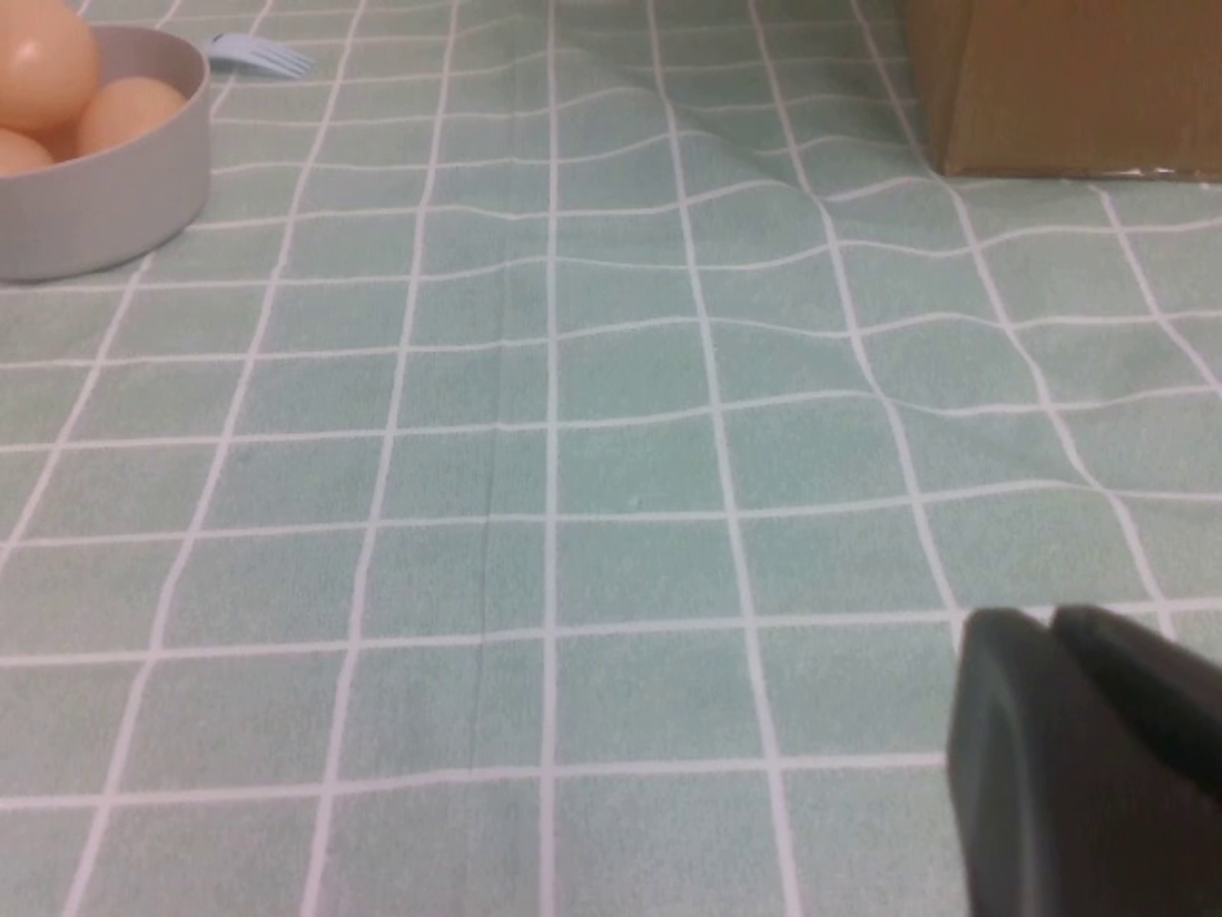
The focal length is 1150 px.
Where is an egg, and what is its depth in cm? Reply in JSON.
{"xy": [134, 106], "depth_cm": 42.3}
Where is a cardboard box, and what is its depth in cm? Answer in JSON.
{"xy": [1037, 86], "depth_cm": 39.5}
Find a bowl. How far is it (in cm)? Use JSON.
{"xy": [83, 214], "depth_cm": 39.1}
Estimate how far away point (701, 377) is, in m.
0.343
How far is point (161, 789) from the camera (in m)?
0.252
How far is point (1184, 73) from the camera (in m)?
0.383
